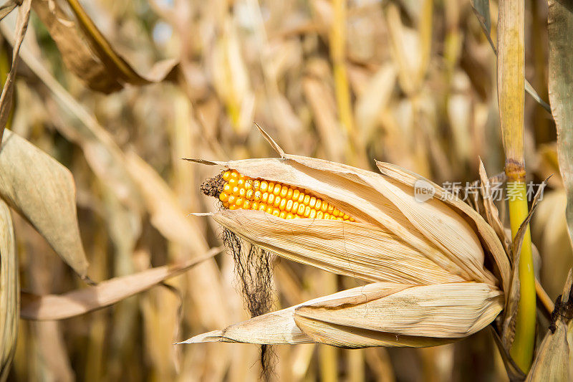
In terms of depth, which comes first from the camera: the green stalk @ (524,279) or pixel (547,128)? the green stalk @ (524,279)
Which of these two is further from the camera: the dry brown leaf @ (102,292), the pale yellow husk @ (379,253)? the dry brown leaf
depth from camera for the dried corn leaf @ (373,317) 0.375 m
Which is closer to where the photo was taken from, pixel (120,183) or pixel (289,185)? pixel (289,185)
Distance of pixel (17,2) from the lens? 0.423 m
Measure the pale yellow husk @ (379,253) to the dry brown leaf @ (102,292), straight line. 0.264 m
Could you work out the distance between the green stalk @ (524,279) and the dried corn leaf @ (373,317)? 0.104 m
